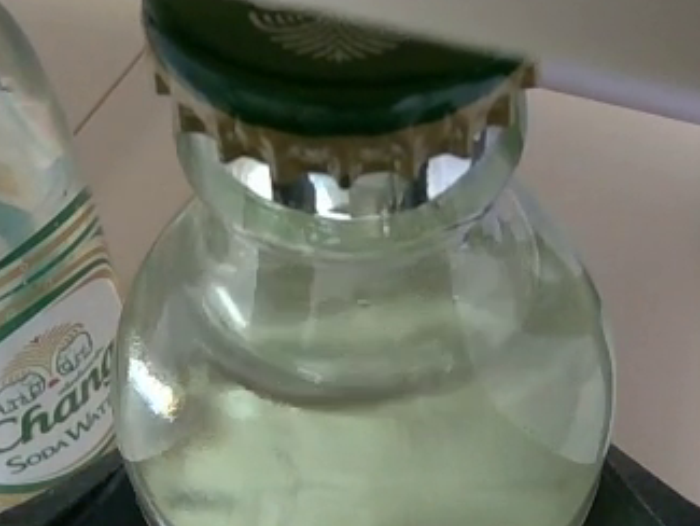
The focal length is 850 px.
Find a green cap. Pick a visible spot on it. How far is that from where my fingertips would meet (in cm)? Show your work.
Where the fingertips would meet: pixel (370, 448), depth ≈ 14.9 cm
Green cap: pixel (281, 78), depth ≈ 6.2 cm
Forward = object depth − fingertip depth = 6.2 − 14.9 = -8.7 cm
Right of the fingertips ≈ -0.3 cm
Down from the fingertips ≈ -3.8 cm
Total distance = √(forward² + right² + down²) = √((-8.7)² + (-0.3)² + (-3.8)²) = 9.5 cm
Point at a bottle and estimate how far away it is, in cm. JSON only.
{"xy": [367, 363], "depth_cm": 8.6}
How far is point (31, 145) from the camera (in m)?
0.142
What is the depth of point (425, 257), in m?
0.080
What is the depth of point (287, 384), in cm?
8.9
